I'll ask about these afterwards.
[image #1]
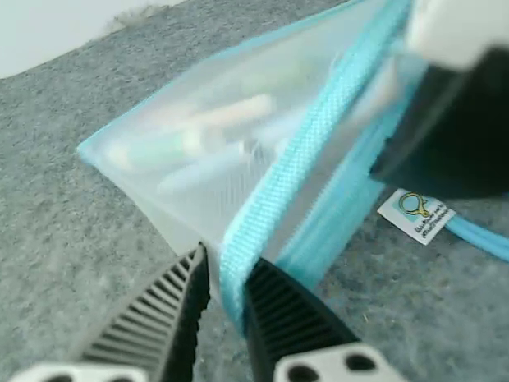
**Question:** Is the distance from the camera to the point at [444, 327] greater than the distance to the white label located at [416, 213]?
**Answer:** No

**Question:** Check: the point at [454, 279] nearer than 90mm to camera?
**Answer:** No

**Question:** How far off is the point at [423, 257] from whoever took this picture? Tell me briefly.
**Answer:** Measured from the camera, the point at [423, 257] is 185mm away.

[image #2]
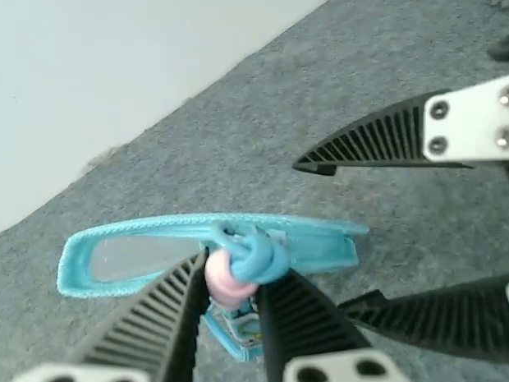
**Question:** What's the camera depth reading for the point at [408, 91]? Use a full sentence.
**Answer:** In camera coordinates, the point at [408, 91] has a depth of 368mm.

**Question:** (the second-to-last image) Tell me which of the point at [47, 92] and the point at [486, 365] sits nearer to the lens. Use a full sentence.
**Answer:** Between the point at [47, 92] and the point at [486, 365], the one that comes first in depth is the point at [486, 365].

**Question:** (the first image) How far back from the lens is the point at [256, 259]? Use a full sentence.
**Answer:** The estimated depth of the point at [256, 259] from the camera is 103mm.

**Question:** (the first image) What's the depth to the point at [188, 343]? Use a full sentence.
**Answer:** The picture puts the point at [188, 343] at a depth of 93mm.

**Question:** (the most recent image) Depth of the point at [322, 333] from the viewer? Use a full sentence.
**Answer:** Relative to the camera, the point at [322, 333] sits at a depth of 84mm.

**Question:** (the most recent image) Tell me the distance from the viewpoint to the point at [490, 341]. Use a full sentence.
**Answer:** From where the picture was taken, the point at [490, 341] is about 107mm away.

